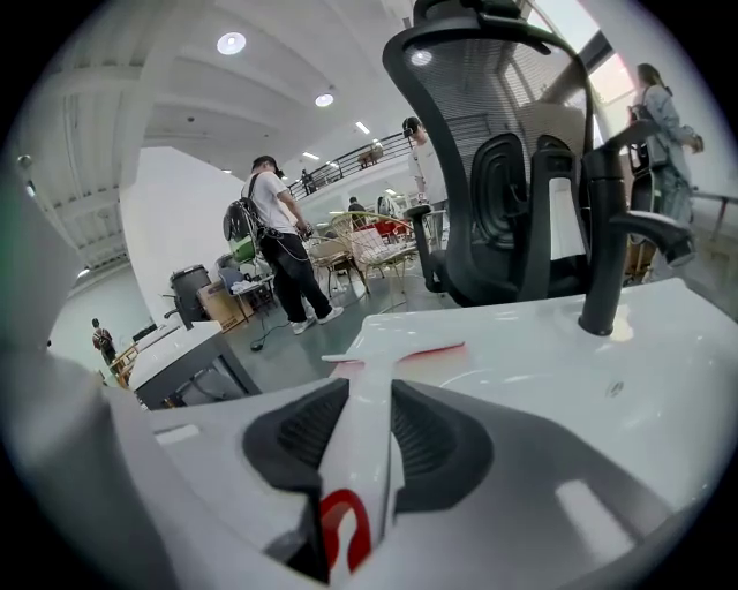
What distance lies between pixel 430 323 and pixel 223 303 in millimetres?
2810

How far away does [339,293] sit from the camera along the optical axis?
2233 mm

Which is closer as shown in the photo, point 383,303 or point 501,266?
point 501,266

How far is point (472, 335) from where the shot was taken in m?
0.180

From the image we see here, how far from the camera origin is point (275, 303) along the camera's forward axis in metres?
2.631

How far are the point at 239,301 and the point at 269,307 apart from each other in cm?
47.6

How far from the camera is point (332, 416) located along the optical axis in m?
0.095

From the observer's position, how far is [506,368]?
13.1cm

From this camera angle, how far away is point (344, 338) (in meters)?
1.212

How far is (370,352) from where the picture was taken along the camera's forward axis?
0.206m

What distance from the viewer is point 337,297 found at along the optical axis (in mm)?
2096

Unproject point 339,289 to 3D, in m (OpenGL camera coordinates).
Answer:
(-0.422, 0.061, -2.362)

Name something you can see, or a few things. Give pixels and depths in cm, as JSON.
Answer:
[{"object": "counter", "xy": [525, 360], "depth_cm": 12.9}, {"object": "squeegee", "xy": [377, 362], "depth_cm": 16.9}]

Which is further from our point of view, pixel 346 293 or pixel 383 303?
pixel 346 293

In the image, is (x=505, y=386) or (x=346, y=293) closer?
(x=505, y=386)

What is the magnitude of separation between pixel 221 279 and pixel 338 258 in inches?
71.95

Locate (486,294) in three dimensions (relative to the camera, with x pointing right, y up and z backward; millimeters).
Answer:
(250, 0, -334)

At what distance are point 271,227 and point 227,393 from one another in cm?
111.7
